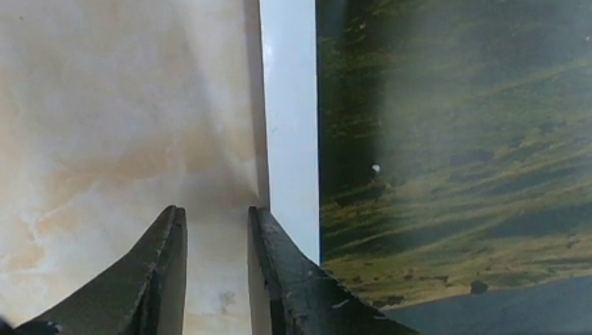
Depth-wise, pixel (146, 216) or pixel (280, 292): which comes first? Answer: Pixel (280, 292), I think.
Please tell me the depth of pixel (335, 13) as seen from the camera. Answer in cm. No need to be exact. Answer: About 13 cm from the camera.
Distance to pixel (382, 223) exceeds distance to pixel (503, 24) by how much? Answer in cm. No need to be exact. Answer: Something like 2 cm.
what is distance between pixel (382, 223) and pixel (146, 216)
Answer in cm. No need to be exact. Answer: Close to 6 cm.
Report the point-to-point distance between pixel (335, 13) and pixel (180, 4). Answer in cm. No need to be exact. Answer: The distance is about 4 cm.
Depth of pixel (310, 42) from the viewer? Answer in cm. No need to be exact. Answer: Somewhere near 13 cm.
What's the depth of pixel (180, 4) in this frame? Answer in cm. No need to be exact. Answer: Close to 13 cm.
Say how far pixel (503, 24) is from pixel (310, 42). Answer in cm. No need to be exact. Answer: That's roughly 4 cm.
